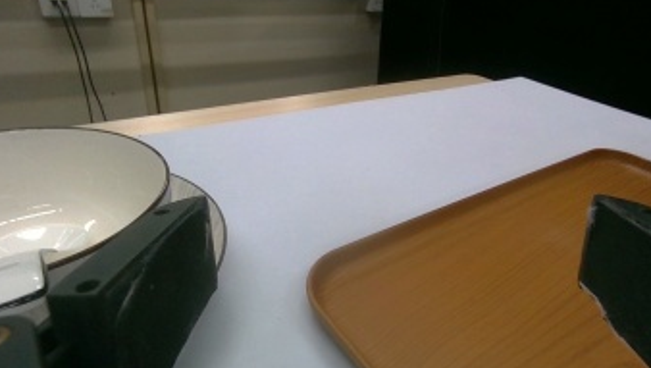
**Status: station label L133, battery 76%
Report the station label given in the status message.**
The station label is L133.

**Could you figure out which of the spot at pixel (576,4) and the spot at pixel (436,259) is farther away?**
spot at pixel (576,4)

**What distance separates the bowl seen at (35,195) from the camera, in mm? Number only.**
211

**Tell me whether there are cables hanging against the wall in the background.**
Yes, there are.

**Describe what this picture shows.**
Two dark gripper fingers reach over a white-topped table holding some pale dishes with dark rims on the left and a brown wood-grain tray on the right.

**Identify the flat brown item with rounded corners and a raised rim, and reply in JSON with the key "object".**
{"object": "tray"}

